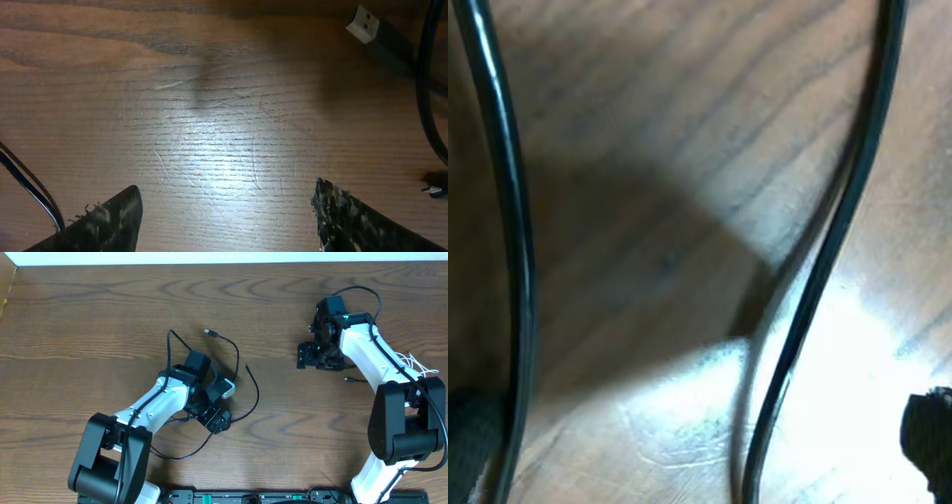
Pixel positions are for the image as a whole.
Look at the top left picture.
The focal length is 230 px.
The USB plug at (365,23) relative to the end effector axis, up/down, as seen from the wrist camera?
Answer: 7.1 centimetres up
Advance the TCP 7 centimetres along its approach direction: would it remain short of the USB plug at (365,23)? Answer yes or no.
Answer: no
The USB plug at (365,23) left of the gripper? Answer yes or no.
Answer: no
